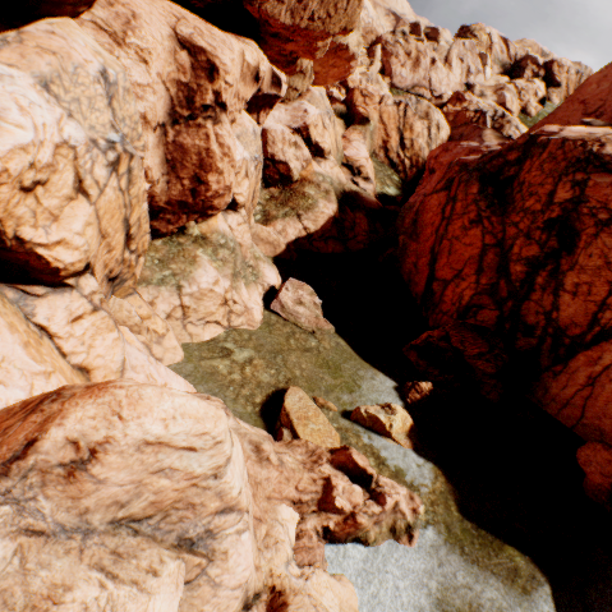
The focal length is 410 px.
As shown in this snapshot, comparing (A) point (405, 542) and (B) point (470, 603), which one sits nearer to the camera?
(B) point (470, 603)

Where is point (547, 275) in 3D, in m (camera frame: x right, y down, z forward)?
(11.18, -1.44, 18.59)

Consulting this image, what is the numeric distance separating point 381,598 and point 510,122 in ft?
169

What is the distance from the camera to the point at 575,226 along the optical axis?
58.1 feet

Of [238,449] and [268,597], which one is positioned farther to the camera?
[268,597]

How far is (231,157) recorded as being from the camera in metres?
16.4

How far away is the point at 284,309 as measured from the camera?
20.7 meters

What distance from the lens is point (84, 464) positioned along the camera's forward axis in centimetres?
575

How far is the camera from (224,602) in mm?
7242

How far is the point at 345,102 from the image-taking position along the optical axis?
1767 inches

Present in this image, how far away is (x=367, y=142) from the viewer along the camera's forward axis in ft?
136

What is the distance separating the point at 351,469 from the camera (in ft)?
39.8

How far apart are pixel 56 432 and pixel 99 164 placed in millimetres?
6301

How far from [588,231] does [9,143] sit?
20.2 m

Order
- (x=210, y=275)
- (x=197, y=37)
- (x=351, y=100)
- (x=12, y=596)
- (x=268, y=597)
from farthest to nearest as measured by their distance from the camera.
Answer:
(x=351, y=100) > (x=210, y=275) > (x=197, y=37) > (x=268, y=597) > (x=12, y=596)

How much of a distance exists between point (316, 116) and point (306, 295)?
1641 centimetres

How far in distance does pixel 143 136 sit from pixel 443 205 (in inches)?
691

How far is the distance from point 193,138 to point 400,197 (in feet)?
91.3

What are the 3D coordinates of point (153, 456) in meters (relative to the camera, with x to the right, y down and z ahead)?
(-2.25, 2.23, 6.17)

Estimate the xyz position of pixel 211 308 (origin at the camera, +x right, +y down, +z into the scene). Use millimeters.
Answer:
(-4022, 87, 17573)

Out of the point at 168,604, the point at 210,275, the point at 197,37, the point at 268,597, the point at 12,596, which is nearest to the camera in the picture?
the point at 12,596

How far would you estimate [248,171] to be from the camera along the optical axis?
2003 cm

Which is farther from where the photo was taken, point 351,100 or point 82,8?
point 351,100
